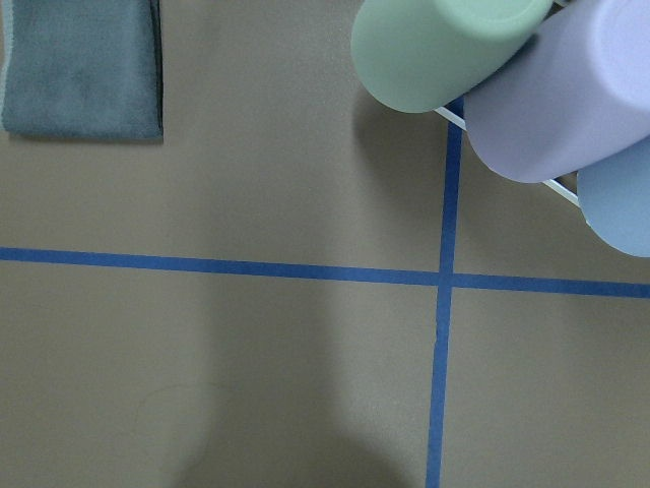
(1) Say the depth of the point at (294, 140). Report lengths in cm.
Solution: 34.8
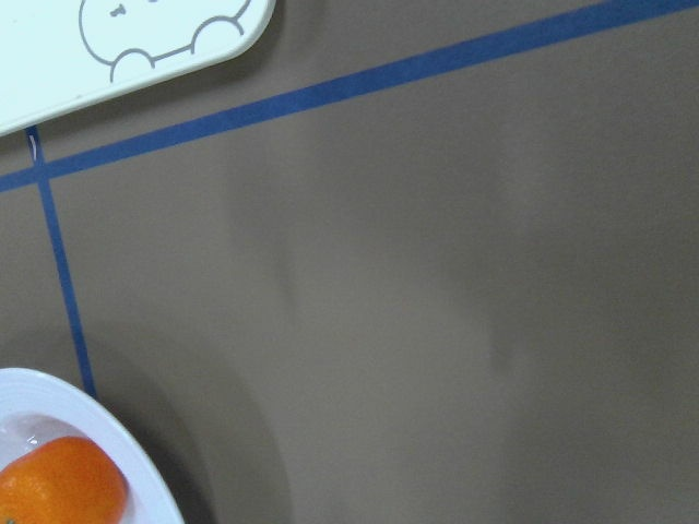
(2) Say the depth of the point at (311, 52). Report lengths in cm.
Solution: 23.0
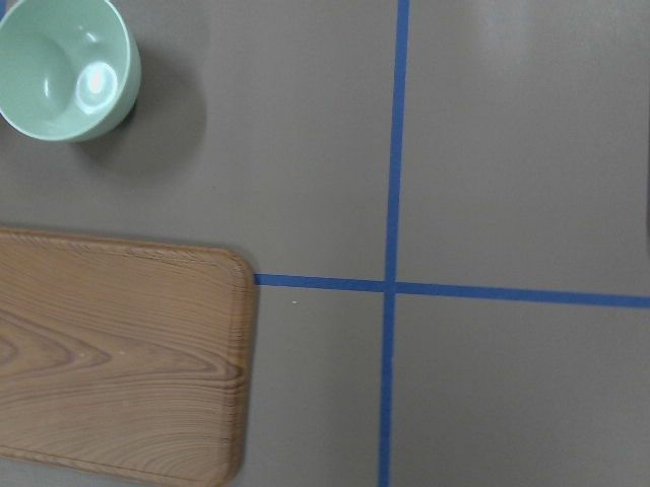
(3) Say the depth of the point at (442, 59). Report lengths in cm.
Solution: 41.0
